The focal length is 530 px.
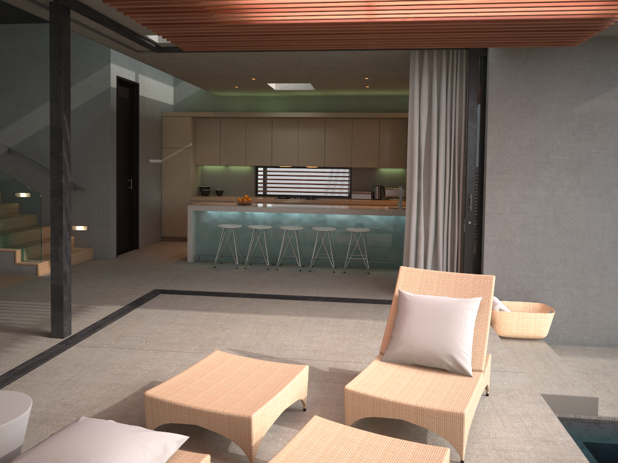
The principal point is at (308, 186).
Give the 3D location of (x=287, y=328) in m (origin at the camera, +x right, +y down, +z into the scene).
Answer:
(-0.21, 1.38, 5.17)

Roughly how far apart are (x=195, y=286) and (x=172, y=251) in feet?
9.18

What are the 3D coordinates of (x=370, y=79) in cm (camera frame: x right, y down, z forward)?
(99, -172, 851)

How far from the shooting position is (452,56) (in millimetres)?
6182

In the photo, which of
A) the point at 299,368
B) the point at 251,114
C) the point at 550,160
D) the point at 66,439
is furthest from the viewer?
the point at 251,114

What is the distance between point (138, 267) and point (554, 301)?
18.4 feet

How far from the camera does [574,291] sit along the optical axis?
18.6ft

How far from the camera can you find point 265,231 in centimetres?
813

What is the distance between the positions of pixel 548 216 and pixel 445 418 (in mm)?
3477

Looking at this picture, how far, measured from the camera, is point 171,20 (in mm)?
4475

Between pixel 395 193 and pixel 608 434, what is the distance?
6.87 metres

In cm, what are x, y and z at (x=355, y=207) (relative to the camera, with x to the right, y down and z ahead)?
(73, 33, 848)

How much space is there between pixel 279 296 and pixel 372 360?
2127mm

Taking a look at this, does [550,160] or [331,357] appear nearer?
[331,357]

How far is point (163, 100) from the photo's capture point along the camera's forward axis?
10604mm

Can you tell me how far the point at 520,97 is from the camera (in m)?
5.67

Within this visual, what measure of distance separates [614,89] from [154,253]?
23.7 feet

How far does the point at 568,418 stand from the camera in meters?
4.05

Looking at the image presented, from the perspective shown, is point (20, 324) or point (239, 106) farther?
point (239, 106)

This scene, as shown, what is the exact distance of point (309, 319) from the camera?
18.1ft

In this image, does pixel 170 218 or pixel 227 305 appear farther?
pixel 170 218

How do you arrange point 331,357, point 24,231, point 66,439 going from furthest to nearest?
point 24,231 → point 331,357 → point 66,439

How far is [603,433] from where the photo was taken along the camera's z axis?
3838 millimetres
